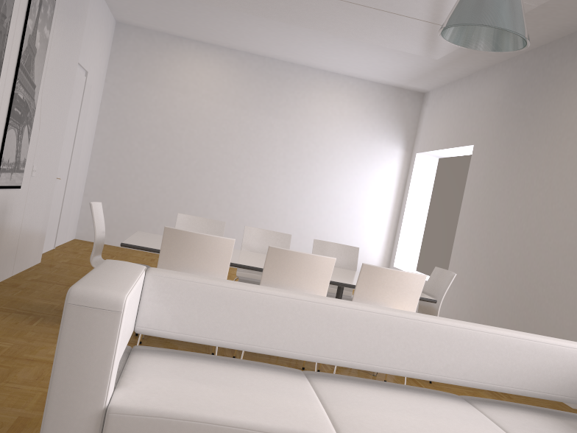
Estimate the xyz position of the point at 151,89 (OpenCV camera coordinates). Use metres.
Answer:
(-2.19, -2.03, 10.49)

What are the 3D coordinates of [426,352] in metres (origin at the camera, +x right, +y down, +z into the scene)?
(0.60, 0.59, 2.82)

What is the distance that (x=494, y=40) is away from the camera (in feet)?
11.5

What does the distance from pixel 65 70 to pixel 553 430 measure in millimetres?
6040

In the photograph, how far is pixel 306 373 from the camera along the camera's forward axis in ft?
9.37

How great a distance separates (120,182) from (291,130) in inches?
114

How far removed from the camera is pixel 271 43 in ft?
31.8

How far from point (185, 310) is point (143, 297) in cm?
17

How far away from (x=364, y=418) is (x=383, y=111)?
9.12m

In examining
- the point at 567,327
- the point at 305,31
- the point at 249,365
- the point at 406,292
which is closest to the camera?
the point at 249,365

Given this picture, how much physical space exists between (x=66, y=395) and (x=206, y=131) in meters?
8.86

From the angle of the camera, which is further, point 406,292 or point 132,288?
point 406,292

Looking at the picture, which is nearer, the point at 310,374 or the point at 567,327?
the point at 310,374

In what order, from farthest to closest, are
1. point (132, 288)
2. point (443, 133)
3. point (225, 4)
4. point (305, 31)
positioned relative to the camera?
1. point (443, 133)
2. point (305, 31)
3. point (225, 4)
4. point (132, 288)

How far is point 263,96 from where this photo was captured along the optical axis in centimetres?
1074

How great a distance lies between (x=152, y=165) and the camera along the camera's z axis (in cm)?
1055

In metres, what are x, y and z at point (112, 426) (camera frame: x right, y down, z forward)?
(-0.54, 0.65, 2.03)

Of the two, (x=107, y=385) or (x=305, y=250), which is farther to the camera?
(x=305, y=250)

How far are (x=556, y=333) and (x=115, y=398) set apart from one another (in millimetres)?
4869

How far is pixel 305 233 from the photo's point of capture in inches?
431

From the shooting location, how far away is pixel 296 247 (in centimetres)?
1093

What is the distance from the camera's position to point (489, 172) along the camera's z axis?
796 cm

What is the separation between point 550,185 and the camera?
21.3 feet
